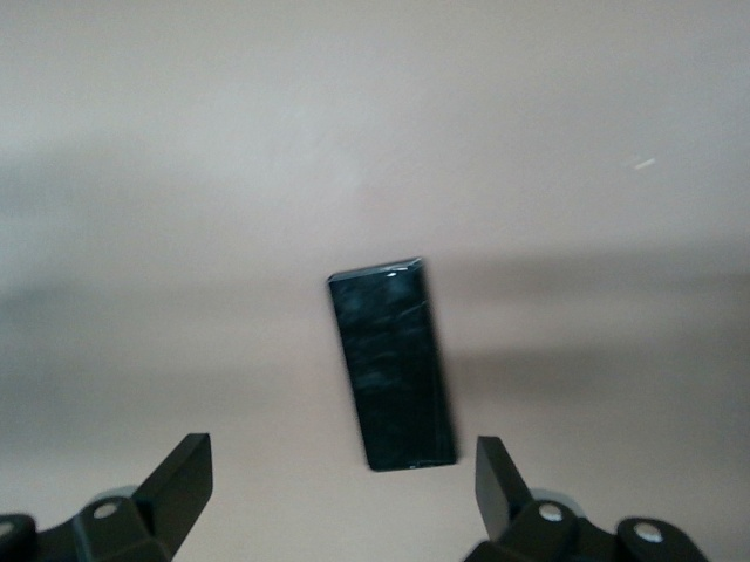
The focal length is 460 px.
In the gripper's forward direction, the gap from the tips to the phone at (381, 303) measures 17.6cm.
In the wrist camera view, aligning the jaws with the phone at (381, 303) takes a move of 1.5cm to the right and 2.4cm up.
